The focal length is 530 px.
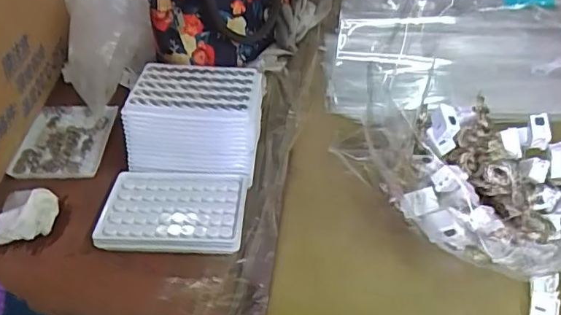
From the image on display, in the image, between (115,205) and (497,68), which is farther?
(497,68)

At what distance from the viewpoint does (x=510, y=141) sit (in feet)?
1.505

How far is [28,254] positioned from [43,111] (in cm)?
22.6

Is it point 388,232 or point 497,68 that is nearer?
point 388,232

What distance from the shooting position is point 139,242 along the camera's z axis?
47.0 centimetres

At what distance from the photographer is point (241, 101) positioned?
52.6cm

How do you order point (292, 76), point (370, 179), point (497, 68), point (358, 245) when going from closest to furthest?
1. point (358, 245)
2. point (370, 179)
3. point (497, 68)
4. point (292, 76)

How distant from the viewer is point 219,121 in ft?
1.679

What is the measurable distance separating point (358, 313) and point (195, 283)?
0.145 metres

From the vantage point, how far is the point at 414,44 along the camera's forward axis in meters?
0.668

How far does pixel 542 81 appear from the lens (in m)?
0.624

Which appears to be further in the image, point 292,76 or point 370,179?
point 292,76

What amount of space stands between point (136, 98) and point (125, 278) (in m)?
0.173

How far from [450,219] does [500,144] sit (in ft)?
0.335

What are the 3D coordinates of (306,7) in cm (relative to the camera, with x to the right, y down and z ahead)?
(3.8, -21.4, 76.2)

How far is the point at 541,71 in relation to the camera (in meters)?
0.624

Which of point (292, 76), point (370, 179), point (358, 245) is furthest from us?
point (292, 76)

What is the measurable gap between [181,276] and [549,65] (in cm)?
48.9

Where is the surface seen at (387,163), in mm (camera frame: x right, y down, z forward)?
(87, 5, 434)

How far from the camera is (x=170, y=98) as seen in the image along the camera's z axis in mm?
535

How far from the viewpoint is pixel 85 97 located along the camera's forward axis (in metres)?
0.633

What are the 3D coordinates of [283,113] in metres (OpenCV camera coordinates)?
(0.003, -0.051, 0.615)
